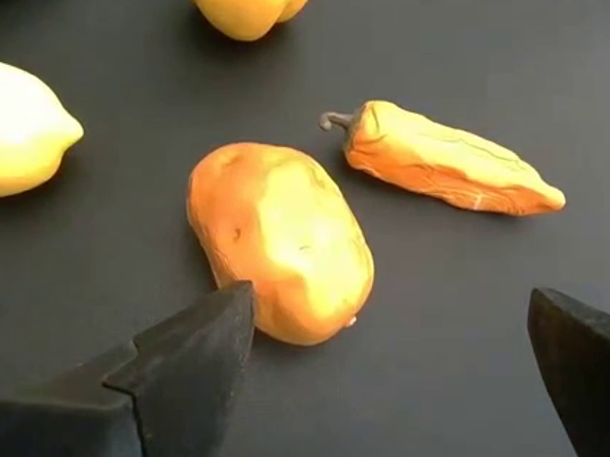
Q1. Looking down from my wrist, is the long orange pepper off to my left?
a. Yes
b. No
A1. b.

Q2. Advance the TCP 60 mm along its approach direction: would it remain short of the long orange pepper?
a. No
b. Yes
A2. b.

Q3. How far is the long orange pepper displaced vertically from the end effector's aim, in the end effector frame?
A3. 3 mm up.

